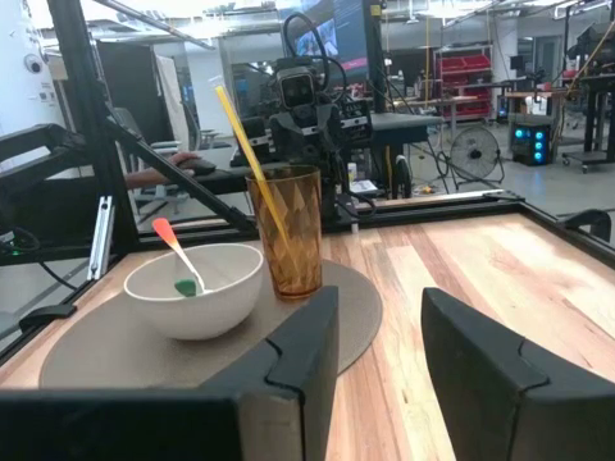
<question>Which one is farther, camera-wise: the spot at (158, 105) or the spot at (89, 133)?</question>
<answer>The spot at (158, 105).</answer>
<question>how far away is the spot at (358, 396) from the camera in this shot</question>
<answer>Approximately 0.358 m.</answer>
<question>distance camera the spot at (433, 380)</question>
<answer>Approximately 0.094 m.</answer>
<question>Which lies at the greater depth: the spot at (36, 36) or the spot at (118, 286)?</question>
<answer>The spot at (36, 36).</answer>
<question>The spot at (118, 286) from the spot at (358, 396), distance?</question>
<answer>Approximately 0.465 m.</answer>
<question>Looking at this photo, what's the depth of the spot at (452, 64)?</question>
<answer>Approximately 5.053 m.</answer>
<question>How much is the distance from the spot at (158, 105) to the spot at (89, 133)?</question>
<answer>Approximately 2.959 m.</answer>
